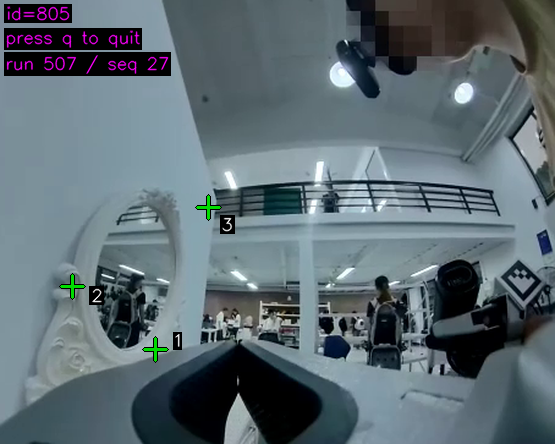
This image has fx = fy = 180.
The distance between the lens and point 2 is 0.26 m.
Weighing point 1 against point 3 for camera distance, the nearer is point 1.
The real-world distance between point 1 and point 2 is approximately 0.44 m.
